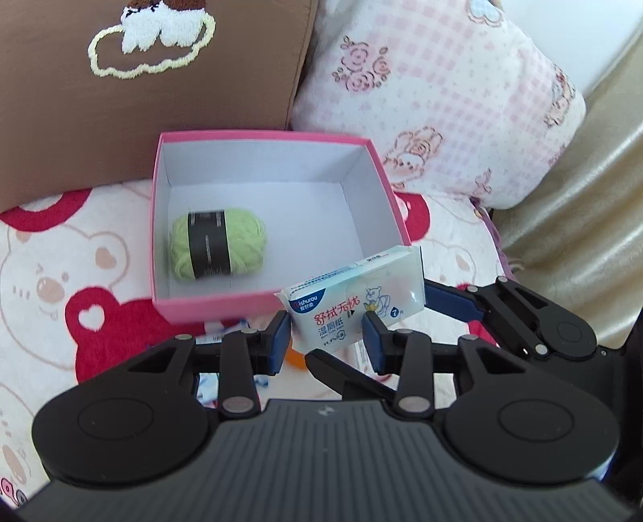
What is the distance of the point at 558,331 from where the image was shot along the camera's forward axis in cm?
12.6

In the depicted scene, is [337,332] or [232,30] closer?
[337,332]

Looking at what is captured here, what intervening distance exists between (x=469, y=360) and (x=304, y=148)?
0.366 meters

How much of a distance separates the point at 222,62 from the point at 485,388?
0.357m

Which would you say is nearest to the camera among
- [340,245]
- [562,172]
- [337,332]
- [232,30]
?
[337,332]

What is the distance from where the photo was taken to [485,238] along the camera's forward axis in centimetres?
57.4

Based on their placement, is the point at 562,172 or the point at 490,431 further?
the point at 562,172

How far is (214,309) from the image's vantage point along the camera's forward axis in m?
0.283

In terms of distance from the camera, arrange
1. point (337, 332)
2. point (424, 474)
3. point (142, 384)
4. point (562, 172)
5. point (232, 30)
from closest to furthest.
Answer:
1. point (424, 474)
2. point (142, 384)
3. point (337, 332)
4. point (232, 30)
5. point (562, 172)

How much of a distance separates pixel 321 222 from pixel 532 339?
0.359 m

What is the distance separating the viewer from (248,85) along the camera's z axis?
31.2 centimetres

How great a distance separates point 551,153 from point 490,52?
350 millimetres

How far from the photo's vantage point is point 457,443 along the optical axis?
4.6 cm

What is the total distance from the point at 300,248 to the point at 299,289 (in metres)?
0.277

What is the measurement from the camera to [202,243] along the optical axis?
0.994ft

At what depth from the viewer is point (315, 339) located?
147mm

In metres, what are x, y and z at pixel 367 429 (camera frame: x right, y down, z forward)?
(0.009, 0.037, 0.053)

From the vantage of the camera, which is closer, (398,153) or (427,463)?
(427,463)

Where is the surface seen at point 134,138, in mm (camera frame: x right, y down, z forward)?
(-235, -135, 300)

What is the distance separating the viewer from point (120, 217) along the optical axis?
34.2cm

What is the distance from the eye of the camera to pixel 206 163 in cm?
37.1

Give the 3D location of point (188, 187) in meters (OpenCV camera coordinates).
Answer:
(-0.197, -0.087, 0.401)

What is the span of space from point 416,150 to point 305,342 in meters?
0.419
